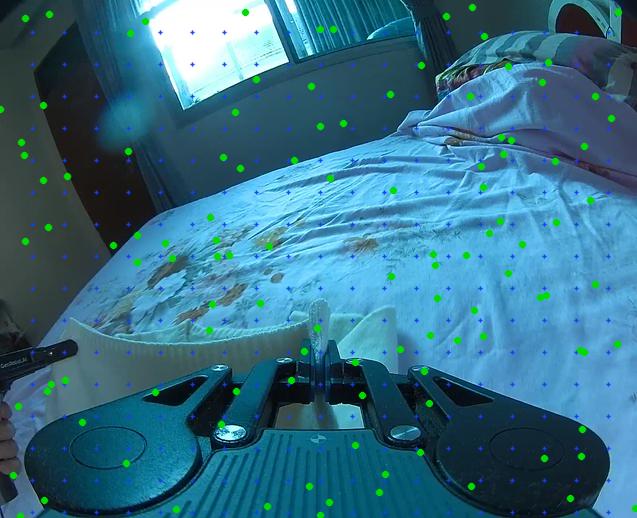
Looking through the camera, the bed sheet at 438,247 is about 14 inches away.
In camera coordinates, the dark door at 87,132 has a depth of 64 inches.
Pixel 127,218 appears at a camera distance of 81 inches.
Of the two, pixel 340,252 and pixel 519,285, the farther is pixel 340,252.
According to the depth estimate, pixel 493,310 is 10 inches from the camera.
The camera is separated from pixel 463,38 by 44 inches.
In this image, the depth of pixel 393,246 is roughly 15 inches.
